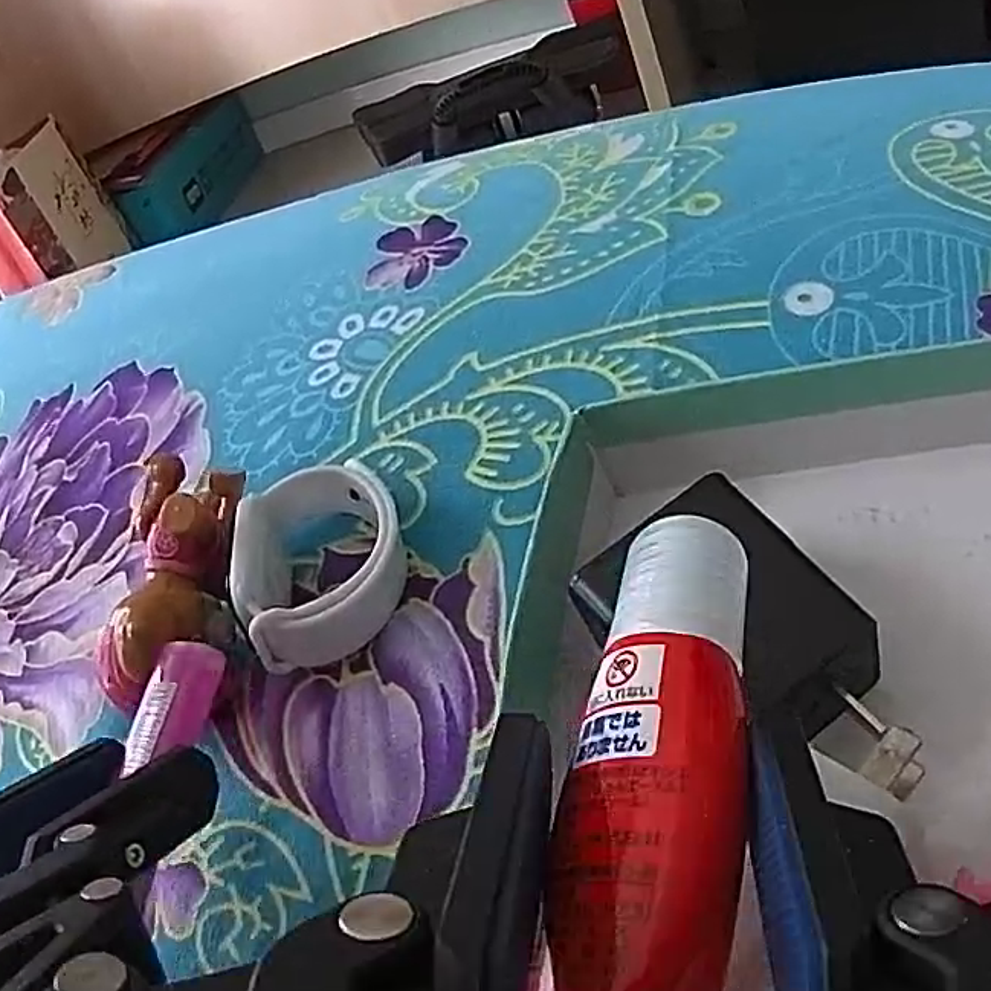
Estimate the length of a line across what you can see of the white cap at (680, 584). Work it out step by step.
Real span ≈ 1.8 cm
Opposite edges: (623, 574), (746, 596)
Span in pixels = √((746 − 623)² + (596 − 574)²) = 125 px
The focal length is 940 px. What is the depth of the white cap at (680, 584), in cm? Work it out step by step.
Depth = focal length × real span / span in pixels = 940 × 1.8 / 125 = 13.5 cm
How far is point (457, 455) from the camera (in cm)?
27.4
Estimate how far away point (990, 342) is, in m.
0.204
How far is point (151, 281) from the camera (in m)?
0.422
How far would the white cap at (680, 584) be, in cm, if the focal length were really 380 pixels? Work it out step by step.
Depth = focal length × real span / span in pixels = 380 × 1.8 / 125 = 5.5 cm
